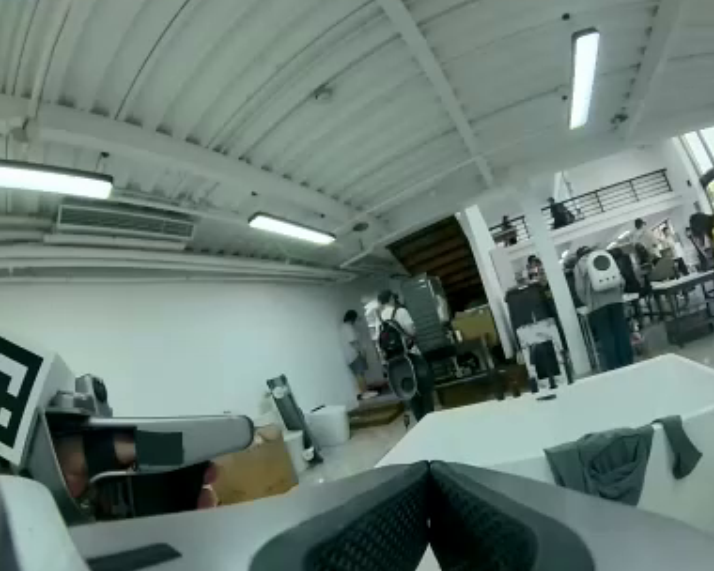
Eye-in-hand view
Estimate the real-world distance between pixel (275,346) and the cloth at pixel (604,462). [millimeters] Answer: Roughly 3893 millimeters
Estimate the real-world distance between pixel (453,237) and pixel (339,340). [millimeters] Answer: Roughly 2663 millimeters
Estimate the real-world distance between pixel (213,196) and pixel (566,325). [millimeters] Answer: Roughly 4151 millimeters
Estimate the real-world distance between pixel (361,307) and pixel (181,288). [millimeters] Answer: Roughly 3363 millimeters
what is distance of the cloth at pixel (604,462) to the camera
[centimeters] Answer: Roughly 52.6 centimeters
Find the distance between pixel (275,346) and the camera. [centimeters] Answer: Roughly 393.1 centimeters
